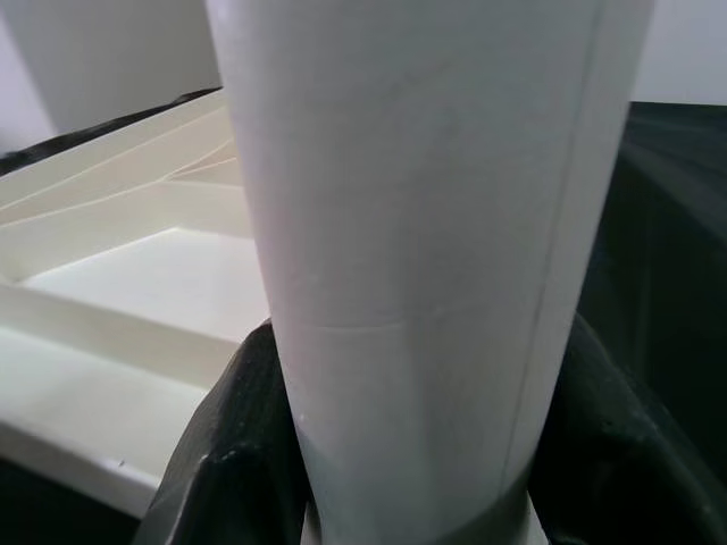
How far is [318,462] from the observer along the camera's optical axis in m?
0.061

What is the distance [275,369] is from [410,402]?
0.022 metres

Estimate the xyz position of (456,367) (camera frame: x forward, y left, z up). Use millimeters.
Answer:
(52, -10, -11)

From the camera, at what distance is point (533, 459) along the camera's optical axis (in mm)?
61

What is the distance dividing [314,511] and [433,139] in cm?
5.4

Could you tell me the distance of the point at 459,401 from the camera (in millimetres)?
53

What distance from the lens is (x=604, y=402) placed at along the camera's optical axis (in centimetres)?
5.7

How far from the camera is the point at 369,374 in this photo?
5.3 cm

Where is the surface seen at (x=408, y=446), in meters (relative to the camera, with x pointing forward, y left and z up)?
(0.055, -0.005, -0.022)

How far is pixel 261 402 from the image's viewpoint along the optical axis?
0.198ft

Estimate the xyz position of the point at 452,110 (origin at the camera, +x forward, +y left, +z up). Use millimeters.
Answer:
(48, -9, 16)

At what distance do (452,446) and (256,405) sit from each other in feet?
0.084

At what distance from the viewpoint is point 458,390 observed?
0.053 meters

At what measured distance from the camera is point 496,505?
0.197 feet

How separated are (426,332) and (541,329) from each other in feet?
0.046

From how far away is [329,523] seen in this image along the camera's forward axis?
0.065 metres

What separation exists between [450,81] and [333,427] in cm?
4.2

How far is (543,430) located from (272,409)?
0.118 ft
